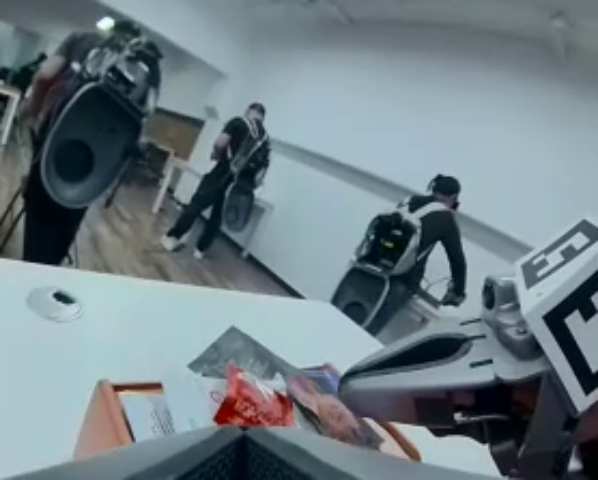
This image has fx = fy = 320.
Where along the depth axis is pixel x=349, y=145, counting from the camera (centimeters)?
335.4 centimeters

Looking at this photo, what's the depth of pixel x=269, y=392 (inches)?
7.9 inches

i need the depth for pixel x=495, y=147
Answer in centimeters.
250.3 centimeters

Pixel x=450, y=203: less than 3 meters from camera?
Yes

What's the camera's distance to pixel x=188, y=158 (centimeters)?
486.0 centimeters

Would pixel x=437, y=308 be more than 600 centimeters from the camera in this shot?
No

